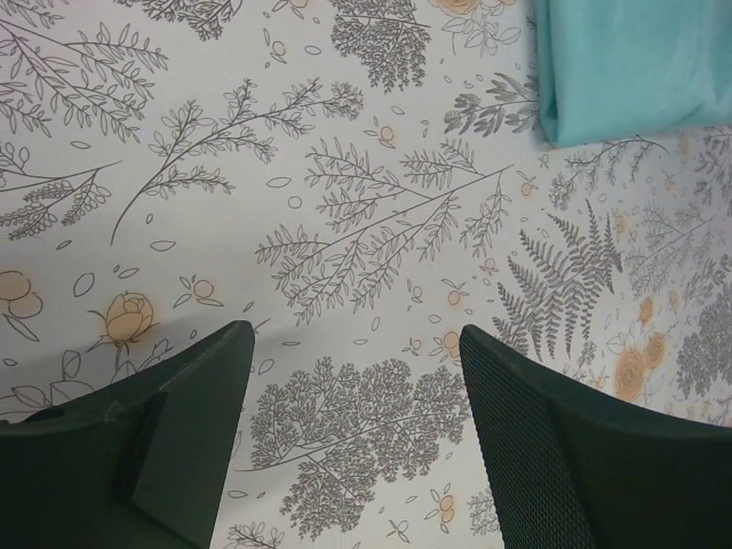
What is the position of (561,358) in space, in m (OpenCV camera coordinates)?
(0.140, 0.055, 0.307)

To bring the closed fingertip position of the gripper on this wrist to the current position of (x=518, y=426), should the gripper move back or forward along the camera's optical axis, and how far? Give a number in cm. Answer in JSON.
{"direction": "back", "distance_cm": 5.6}

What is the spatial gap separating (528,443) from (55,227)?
16.4 centimetres

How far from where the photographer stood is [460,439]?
262mm

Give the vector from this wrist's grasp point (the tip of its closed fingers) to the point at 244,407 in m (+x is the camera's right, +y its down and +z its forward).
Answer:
(-0.048, 0.038, 0.046)

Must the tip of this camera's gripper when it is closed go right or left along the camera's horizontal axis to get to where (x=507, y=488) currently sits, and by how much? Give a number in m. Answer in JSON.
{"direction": "right", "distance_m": 0.035}

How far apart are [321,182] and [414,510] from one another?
0.603 feet

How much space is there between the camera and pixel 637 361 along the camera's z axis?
0.36m

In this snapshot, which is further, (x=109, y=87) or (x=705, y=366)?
(x=705, y=366)

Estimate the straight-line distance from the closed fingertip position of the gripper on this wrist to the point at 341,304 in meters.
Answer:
0.07

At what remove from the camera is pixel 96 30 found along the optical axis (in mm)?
160

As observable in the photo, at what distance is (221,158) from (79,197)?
0.05 m

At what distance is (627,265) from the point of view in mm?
343

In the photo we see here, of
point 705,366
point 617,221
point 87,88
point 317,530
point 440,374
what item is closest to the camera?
point 87,88

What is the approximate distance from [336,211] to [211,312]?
0.07m

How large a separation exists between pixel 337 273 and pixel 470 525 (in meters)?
0.18

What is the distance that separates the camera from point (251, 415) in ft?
0.65

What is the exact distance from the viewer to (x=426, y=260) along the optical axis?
0.24 metres

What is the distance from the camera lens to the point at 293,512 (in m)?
0.21

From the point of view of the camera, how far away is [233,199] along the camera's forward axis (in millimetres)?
188

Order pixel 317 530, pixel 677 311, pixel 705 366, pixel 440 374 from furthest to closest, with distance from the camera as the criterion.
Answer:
1. pixel 705 366
2. pixel 677 311
3. pixel 440 374
4. pixel 317 530

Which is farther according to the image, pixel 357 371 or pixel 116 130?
pixel 357 371

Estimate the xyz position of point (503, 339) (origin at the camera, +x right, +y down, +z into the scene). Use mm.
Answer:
(91, 37, 276)

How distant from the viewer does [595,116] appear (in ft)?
0.90

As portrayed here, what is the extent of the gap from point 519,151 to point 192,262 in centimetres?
20.4

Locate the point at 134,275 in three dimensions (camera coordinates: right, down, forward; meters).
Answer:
(-0.085, -0.001, 0.170)
